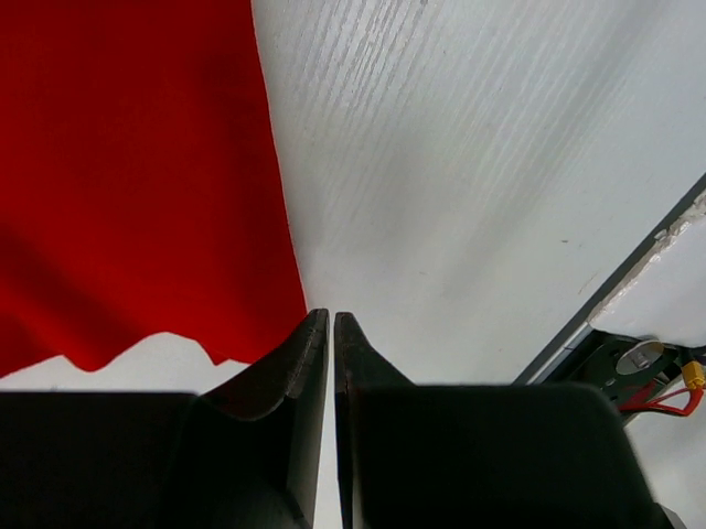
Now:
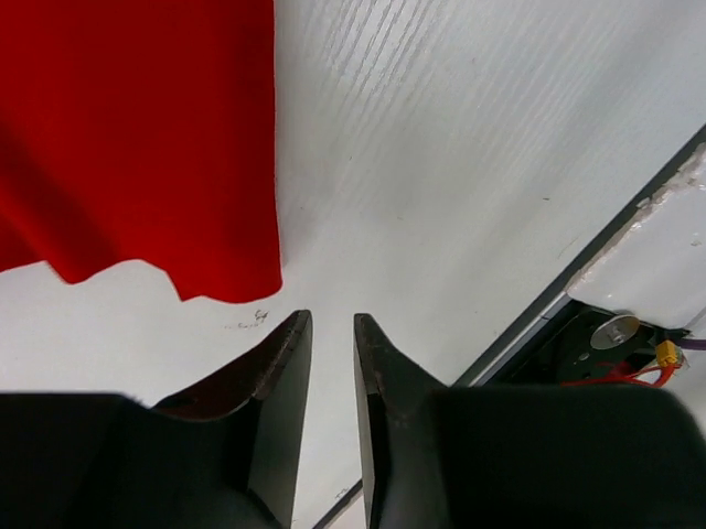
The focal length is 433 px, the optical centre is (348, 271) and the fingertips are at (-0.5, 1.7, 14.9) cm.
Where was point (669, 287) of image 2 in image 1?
[690, 310]
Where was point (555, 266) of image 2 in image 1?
[576, 301]
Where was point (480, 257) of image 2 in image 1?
[502, 299]
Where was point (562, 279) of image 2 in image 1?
[583, 312]
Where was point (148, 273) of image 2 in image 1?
[179, 345]
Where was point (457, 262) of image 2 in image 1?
[479, 306]
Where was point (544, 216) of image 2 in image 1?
[563, 257]
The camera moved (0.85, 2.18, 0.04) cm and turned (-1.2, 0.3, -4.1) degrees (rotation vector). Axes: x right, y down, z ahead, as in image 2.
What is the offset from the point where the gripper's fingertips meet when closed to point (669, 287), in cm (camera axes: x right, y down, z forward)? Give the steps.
Match in image 1: (690, 310)
Lens distortion: small
Without the rotation = (690, 310) rotated by (1.2, -0.3, 4.1) degrees = (682, 325)
Parallax in y = 325 - 287 = 38 px
Pixels from centre = 325 - 271 = 54 px
Depth = (focal length · move down - pixels from centre · move ahead) / parallax = (433 · 2.18 - 54 · 0.04) / 38 = (943.94 - 2.16) / 38 = 941.78 / 38 = 24.8 cm
Right of the camera ≈ 18.7 cm
Down from the camera ≈ 0.9 cm
From the fingertips = (right, down, depth) - fingertips = (18.7, 0.9, 24.8) - (-0.5, 1.7, 14.9) = (19.2, -0.8, 9.9) cm
Would the fingertips close on that exact spot? no
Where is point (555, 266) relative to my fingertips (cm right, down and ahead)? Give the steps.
Match in image 1: (576, 301)
Lens distortion: small
Without the rotation = (576, 301) rotated by (1.2, -0.3, 4.1) degrees = (570, 308)
Parallax in y = 308 - 266 = 42 px
Pixels from centre = 308 - 271 = 37 px
Depth = (focal length · move down - pixels from centre · move ahead) / parallax = (433 · 2.18 - 37 · 0.04) / 42 = (943.94 - 1.48) / 42 = 942.46 / 42 = 22.4 cm
Right of the camera = (x - centre x) · depth / focal length = (555 - 348) · 22.4 / 433 = 10.7 cm
Down from the camera = (y - centre y) · depth / focal length = (266 - 271) · 22.4 / 433 = -0.3 cm
From the fingertips = (right, down, depth) - fingertips = (10.7, -0.3, 22.4) - (-0.5, 1.7, 14.9) = (11.2, -2.0, 7.5) cm
Would the fingertips close on that exact spot? no
